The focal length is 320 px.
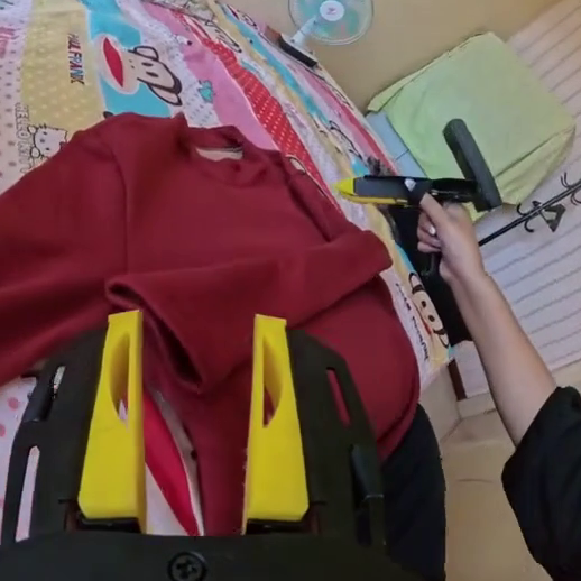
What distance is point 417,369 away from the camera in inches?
20.08

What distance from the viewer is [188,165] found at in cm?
35.3

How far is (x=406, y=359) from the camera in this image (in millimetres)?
491

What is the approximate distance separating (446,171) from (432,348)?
1700 mm

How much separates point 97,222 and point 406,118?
7.706 feet

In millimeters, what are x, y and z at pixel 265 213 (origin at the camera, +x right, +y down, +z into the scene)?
(-30, -99, 405)

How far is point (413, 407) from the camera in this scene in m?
0.49

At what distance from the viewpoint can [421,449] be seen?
0.49 m

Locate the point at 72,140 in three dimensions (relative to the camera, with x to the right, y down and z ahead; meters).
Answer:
(-0.196, -0.152, 0.236)

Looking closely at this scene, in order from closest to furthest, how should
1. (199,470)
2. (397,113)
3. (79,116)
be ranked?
(199,470)
(79,116)
(397,113)

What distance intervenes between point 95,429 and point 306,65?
5.299 feet

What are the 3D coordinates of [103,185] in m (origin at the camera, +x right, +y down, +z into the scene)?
(-0.158, -0.098, 0.238)

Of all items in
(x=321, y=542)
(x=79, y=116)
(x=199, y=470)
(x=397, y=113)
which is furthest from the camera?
(x=397, y=113)

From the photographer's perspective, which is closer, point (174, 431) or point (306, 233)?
point (174, 431)

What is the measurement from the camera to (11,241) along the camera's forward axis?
15.7 cm

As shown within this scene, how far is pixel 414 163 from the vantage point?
203.4 centimetres

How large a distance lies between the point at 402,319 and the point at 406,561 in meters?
0.41

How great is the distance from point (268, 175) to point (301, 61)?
119.3 centimetres

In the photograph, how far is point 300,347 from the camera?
10.6cm

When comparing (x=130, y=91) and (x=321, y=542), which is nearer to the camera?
(x=321, y=542)

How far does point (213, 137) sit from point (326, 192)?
26.4cm

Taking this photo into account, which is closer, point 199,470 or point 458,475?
point 199,470

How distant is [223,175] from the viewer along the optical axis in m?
0.39
